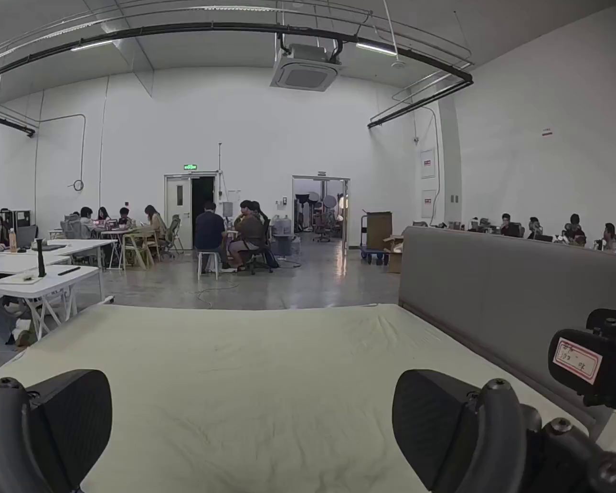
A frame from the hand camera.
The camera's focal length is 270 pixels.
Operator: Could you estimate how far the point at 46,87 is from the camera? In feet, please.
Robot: 15.1 ft
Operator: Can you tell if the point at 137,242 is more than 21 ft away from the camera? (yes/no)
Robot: no
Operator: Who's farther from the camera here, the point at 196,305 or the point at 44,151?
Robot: the point at 44,151
